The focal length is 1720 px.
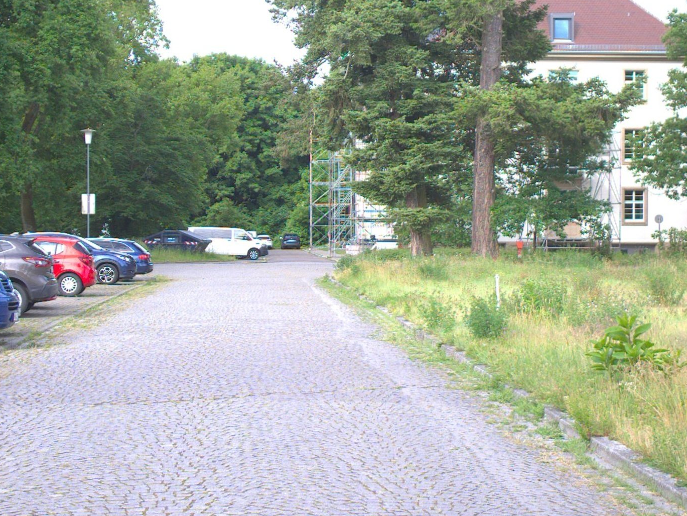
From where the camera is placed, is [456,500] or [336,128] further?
[336,128]

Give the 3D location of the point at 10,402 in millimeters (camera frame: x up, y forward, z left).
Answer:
(-1325, 15853, 3082)

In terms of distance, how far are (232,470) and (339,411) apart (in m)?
3.97

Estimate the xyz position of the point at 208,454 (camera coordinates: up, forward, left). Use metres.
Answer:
(-1.34, 11.78, 0.92)

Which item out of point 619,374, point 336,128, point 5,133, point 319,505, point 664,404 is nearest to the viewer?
point 319,505

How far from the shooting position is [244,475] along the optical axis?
10.7 meters

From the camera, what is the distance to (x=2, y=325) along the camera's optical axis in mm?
23812

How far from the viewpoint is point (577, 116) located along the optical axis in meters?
61.5

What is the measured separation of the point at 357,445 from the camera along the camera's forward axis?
12.5 m

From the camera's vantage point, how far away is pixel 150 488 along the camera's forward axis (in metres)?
10.3

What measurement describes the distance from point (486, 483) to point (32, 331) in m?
18.2

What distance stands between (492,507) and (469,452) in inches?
102

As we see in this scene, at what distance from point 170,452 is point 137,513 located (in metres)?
2.58

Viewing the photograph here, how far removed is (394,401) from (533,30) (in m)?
51.5

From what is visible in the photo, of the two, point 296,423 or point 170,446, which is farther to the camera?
point 296,423

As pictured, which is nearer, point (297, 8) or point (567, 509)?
point (567, 509)

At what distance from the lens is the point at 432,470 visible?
11.3 meters

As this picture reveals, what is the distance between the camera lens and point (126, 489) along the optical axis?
10.2 m

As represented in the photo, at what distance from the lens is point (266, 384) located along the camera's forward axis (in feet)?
56.9

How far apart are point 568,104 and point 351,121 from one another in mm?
10649

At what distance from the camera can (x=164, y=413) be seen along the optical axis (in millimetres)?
14655

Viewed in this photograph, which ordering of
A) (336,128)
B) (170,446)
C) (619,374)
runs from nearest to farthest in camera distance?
(170,446), (619,374), (336,128)

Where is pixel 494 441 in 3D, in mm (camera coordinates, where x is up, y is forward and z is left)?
(-1400, 13245, -1161)
